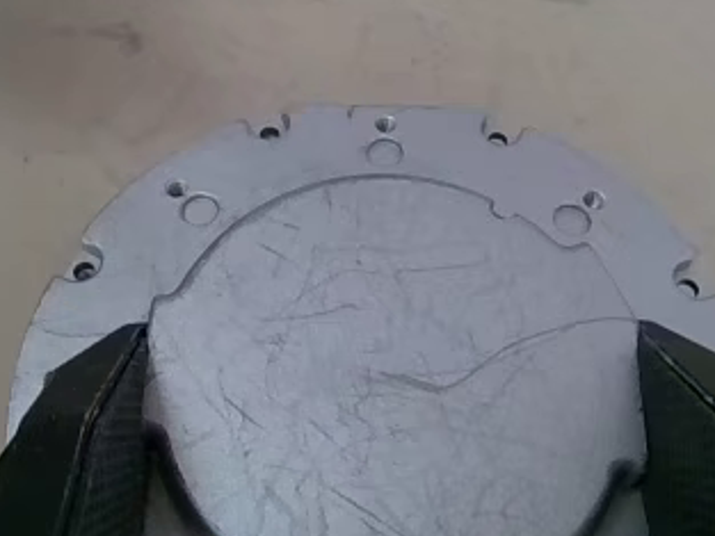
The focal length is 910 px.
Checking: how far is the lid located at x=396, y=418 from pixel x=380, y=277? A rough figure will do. Close to 17 millimetres.
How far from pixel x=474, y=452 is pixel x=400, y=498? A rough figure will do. It comes to 9 millimetres.
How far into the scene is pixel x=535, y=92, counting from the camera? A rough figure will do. It's about 176 millimetres away.
